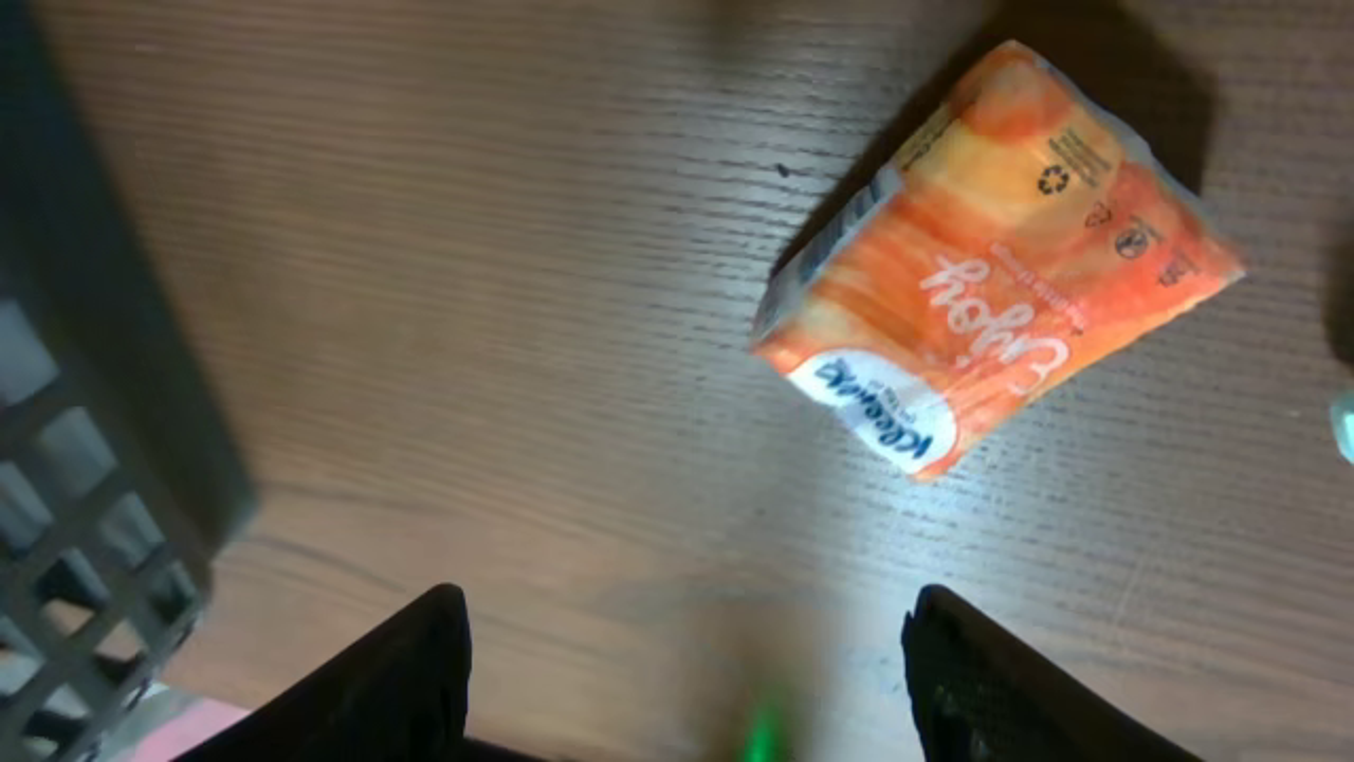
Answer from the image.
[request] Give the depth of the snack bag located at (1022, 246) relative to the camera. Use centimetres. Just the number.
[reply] 11.3
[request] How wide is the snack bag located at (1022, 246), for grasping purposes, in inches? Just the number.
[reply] 2.0
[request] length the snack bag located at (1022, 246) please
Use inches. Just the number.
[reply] 2.8
